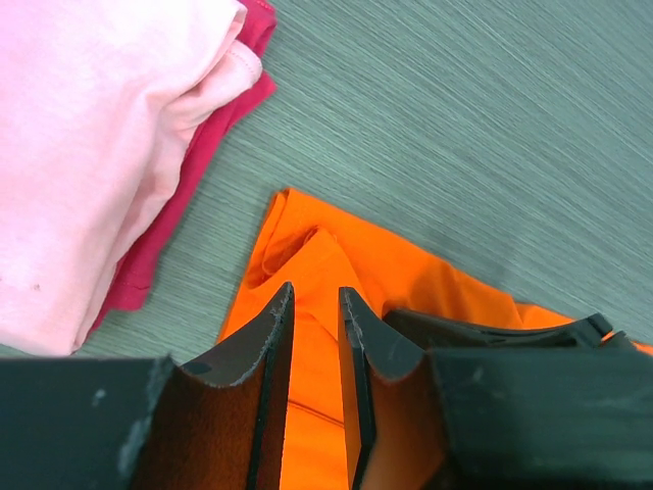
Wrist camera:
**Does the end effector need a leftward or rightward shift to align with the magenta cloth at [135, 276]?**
Looks like left.

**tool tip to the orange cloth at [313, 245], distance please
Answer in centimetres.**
I estimate 10 cm.

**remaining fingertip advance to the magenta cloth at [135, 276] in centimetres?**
4 cm more.

